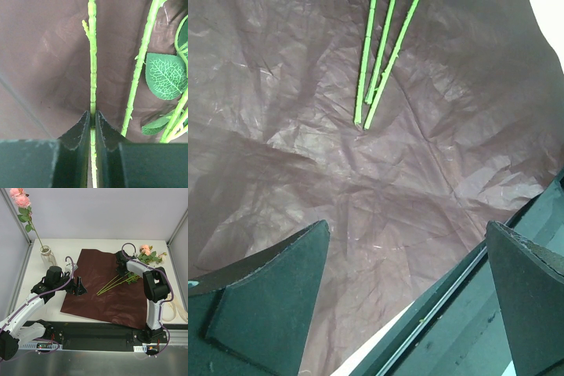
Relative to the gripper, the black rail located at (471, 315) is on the right.
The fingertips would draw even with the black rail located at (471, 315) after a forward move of 3.9 cm.
